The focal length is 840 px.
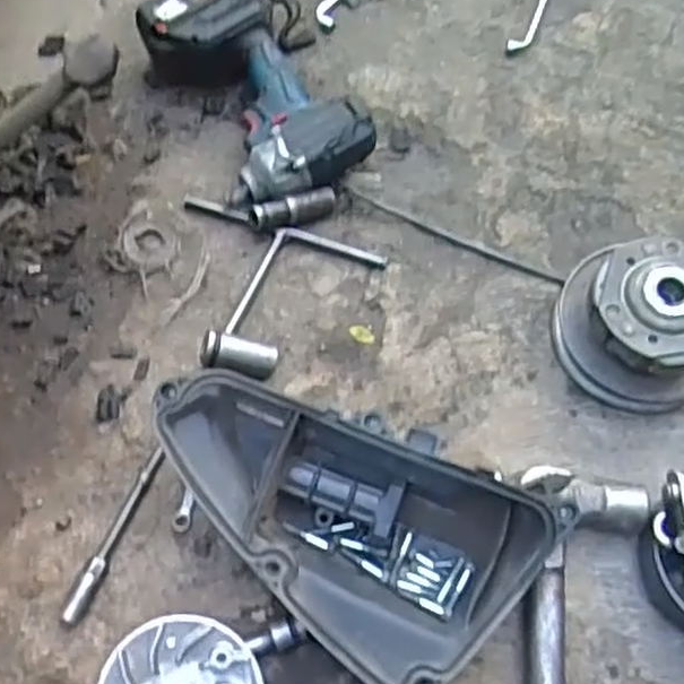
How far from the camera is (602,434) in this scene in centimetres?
68.3

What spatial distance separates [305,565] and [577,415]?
258 millimetres

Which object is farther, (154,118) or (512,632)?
(154,118)

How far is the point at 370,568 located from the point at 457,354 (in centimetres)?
20.1

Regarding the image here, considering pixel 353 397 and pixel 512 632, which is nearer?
pixel 512 632

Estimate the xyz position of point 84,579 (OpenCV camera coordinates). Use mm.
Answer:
(-185, 170, 588)

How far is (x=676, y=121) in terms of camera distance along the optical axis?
0.85 metres

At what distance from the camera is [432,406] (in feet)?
2.25

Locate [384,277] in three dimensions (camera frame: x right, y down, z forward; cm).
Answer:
(3.7, -5.6, 73.6)

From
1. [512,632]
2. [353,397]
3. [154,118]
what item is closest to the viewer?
[512,632]

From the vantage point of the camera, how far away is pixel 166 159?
0.80 metres

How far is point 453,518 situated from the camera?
2.034ft

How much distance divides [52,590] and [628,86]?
72.1 centimetres

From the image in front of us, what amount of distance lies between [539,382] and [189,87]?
0.46m

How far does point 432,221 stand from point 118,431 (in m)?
0.34

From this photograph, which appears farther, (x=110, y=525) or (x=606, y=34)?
(x=606, y=34)

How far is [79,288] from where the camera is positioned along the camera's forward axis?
72.4 centimetres

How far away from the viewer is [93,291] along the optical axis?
72.4 centimetres

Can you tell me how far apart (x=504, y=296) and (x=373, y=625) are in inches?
12.34

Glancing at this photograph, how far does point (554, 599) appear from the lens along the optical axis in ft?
1.95

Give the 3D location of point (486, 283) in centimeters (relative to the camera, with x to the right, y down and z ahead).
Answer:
(12.7, -5.2, 74.4)

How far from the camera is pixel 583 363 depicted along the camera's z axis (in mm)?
688

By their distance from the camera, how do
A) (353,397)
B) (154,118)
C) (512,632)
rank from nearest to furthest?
(512,632) → (353,397) → (154,118)
